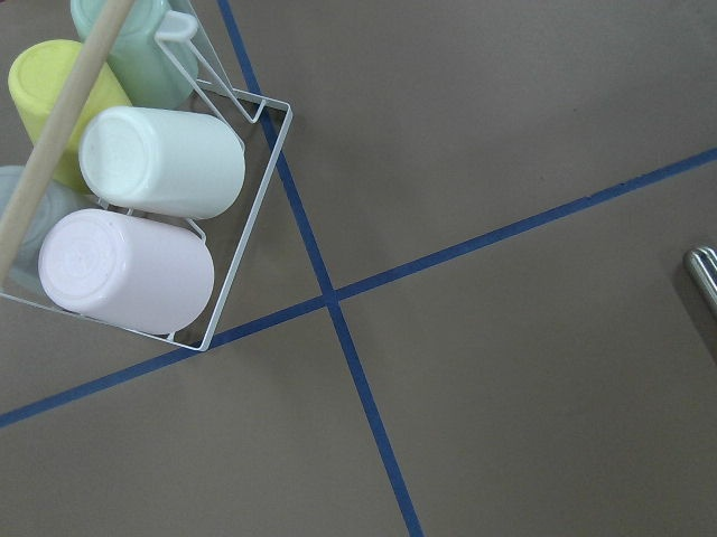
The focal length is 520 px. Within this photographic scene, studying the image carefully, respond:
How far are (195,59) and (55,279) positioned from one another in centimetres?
18.1

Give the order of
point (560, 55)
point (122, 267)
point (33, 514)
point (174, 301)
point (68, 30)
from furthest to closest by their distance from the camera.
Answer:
1. point (68, 30)
2. point (560, 55)
3. point (33, 514)
4. point (174, 301)
5. point (122, 267)

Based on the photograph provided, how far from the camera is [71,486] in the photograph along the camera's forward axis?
0.41 m

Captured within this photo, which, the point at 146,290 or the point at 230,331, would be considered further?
the point at 230,331

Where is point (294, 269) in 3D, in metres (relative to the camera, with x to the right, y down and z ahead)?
(-0.055, -0.002, 0.438)

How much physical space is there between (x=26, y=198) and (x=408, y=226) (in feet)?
0.90

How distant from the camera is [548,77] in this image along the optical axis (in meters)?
0.47

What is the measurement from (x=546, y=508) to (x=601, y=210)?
0.792ft

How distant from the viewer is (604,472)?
0.39 m

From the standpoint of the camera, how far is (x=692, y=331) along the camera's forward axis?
0.41 m

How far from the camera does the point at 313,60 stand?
0.48m

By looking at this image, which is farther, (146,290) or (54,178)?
(54,178)

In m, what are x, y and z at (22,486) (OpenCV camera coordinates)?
(-0.266, 0.170, 0.410)

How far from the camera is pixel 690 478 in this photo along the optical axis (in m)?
0.39

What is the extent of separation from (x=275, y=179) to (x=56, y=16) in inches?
11.15

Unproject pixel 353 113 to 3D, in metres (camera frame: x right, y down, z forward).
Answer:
(-0.005, -0.142, 0.466)

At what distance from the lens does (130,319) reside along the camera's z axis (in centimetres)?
30.8

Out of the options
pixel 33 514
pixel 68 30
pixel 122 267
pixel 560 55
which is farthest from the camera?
pixel 68 30

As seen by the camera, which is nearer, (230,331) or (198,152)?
(198,152)

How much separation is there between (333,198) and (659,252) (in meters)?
0.27

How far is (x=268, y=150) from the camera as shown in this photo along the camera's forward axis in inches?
18.22

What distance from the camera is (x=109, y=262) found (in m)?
0.28

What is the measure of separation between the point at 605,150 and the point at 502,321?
6.93 inches
